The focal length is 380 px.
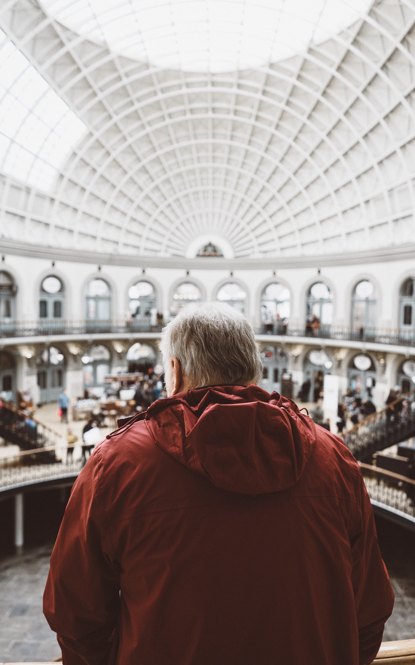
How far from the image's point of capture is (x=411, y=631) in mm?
10781

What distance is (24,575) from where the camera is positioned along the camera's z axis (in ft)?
43.6

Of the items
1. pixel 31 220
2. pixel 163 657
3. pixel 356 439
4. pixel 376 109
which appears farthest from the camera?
pixel 31 220

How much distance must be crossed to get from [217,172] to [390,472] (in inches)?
931

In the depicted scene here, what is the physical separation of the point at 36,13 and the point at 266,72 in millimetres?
11376

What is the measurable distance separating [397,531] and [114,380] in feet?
51.4

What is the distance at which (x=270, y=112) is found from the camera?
23.8 m

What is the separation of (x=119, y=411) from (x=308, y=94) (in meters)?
20.1

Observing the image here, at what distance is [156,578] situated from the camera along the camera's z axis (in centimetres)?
126

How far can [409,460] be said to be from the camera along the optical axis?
14445mm

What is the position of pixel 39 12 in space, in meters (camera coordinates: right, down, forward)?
(-7.14, -13.61, 16.36)

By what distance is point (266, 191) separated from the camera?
2858cm

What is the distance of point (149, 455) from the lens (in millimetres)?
1338

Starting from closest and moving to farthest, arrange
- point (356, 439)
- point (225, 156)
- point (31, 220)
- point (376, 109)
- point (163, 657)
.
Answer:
point (163, 657), point (356, 439), point (376, 109), point (31, 220), point (225, 156)

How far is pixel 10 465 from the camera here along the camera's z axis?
588 inches

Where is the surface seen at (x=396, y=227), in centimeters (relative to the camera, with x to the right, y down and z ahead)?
(1074, -598, 2191)

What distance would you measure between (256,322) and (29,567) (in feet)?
65.5

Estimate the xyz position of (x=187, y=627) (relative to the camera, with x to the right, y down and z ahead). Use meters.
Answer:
(-0.06, 0.93, 1.22)

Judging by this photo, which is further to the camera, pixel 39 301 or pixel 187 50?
pixel 39 301

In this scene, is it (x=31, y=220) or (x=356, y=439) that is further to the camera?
(x=31, y=220)

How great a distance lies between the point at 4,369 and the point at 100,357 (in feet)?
21.3

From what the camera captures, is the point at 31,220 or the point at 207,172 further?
the point at 207,172

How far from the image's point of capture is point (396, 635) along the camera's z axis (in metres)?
10.6
